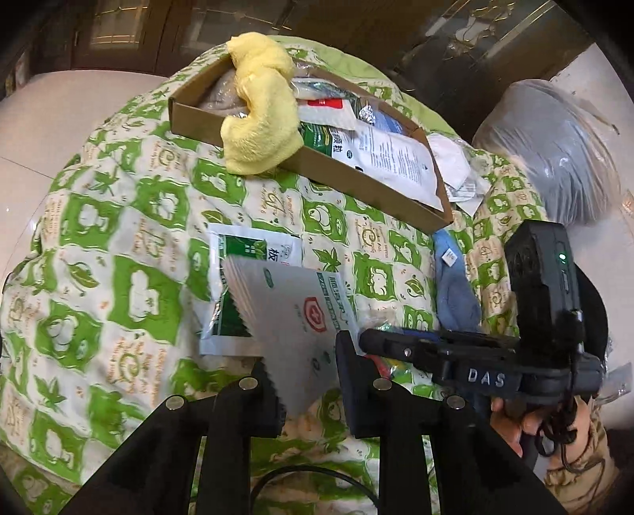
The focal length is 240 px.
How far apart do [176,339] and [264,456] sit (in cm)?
8.8

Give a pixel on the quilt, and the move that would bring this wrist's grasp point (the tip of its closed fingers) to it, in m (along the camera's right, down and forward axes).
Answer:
(119, 237), offset (-0.111, -0.055, -0.025)

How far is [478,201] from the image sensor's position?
1.041 ft

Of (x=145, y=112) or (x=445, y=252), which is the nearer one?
(x=145, y=112)

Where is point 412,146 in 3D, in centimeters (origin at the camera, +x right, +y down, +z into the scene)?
(12.5, -16.0, 25.9)

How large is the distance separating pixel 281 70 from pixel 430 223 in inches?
8.76

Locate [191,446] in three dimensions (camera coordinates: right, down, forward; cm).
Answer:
(-3.9, 5.6, 5.6)

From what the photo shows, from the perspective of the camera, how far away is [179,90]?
13.4cm

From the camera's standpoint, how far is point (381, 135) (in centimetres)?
24.8

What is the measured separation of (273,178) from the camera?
0.637 ft

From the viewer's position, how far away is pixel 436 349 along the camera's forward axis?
0.399 feet

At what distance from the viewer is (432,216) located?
0.24m

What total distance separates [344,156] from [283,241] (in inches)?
4.09

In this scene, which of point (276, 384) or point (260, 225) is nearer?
point (276, 384)

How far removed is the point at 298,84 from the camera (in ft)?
0.69

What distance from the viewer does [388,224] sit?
238 millimetres

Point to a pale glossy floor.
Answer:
(60, 102)

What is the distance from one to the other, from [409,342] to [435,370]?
3.0cm

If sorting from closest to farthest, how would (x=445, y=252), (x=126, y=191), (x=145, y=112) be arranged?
(x=126, y=191)
(x=145, y=112)
(x=445, y=252)
